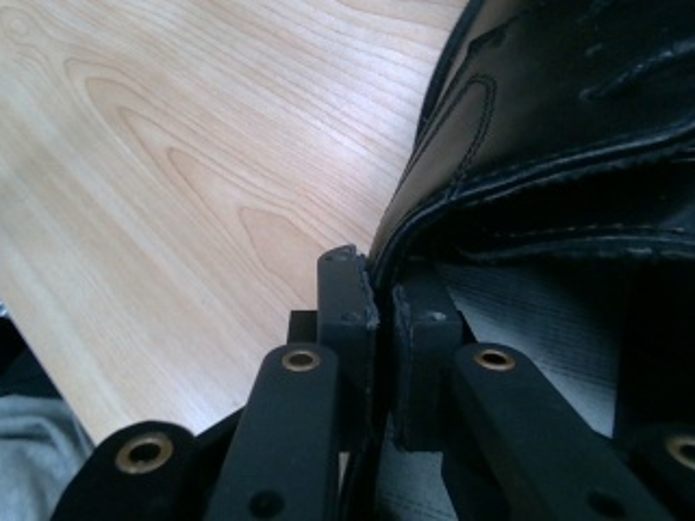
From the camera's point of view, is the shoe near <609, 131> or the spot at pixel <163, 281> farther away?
spot at pixel <163, 281>
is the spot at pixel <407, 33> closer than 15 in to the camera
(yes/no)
yes
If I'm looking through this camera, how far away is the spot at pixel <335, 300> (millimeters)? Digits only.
86
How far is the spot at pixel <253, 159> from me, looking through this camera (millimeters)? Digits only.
222
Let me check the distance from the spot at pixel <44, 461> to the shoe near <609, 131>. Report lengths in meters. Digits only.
0.29
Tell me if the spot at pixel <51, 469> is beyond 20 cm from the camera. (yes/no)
yes
